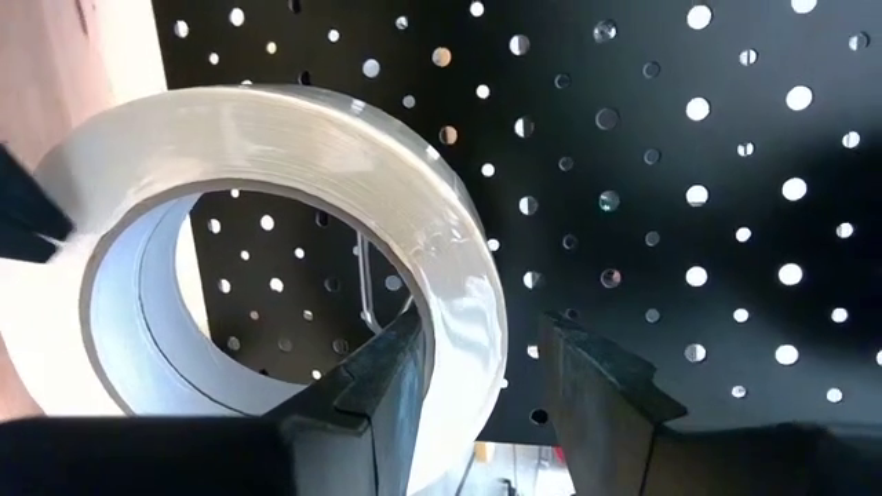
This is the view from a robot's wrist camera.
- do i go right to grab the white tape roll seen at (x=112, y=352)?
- No.
